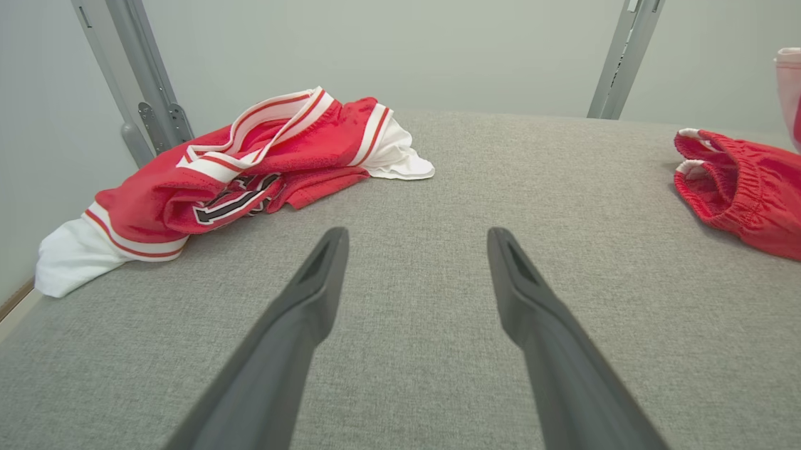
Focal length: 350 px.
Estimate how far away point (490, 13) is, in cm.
67.2
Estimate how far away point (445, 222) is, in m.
0.277
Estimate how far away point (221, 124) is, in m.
0.843
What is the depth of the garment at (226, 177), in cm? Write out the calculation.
Actual span ≈ 29.7 cm
Edge pixels: (49, 235), (396, 122)
Apparent span = √((396 - 49)² + (235 - 122)²) = 365 px
Depth = focal length × actual span / apparent span = 350 × 29.7 / 365 = 28.5 cm
